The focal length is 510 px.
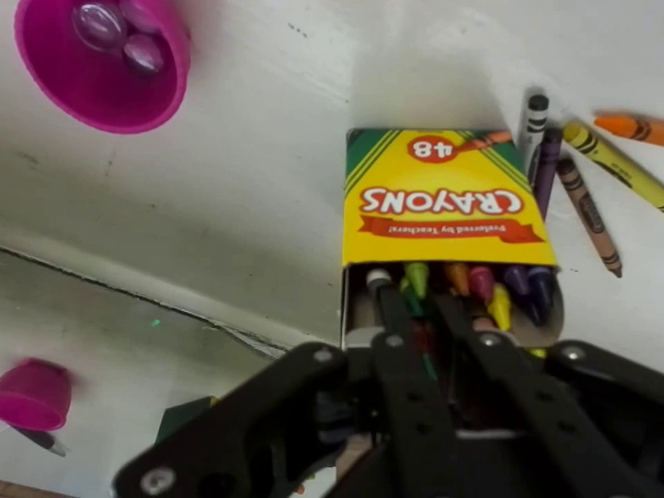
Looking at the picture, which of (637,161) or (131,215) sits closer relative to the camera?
(637,161)

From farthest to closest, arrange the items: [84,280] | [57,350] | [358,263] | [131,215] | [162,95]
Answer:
[57,350], [84,280], [131,215], [162,95], [358,263]

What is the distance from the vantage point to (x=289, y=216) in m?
0.269

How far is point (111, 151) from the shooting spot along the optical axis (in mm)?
245

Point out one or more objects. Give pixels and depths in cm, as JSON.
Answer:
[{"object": "brown crayon", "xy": [589, 216], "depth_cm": 24.9}, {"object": "box", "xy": [445, 220], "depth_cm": 18.3}, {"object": "yellow crayon", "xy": [499, 308], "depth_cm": 16.9}, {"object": "table", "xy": [265, 160], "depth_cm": 24.5}]

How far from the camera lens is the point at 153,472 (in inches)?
3.30

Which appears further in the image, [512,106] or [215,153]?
[215,153]

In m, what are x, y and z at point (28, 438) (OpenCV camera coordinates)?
(-0.296, 0.186, 0.490)

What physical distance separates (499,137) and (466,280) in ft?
0.272

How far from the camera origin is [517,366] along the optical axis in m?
0.114

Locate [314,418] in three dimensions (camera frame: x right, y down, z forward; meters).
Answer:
(-0.004, 0.040, 0.118)

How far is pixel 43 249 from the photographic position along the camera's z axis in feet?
0.969

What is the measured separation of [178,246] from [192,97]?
3.78 inches

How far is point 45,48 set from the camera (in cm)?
18.3

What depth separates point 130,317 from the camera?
0.337m

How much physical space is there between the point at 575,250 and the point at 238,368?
24.1 centimetres

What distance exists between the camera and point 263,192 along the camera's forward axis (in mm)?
259

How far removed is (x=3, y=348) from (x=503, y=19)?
39.3 centimetres
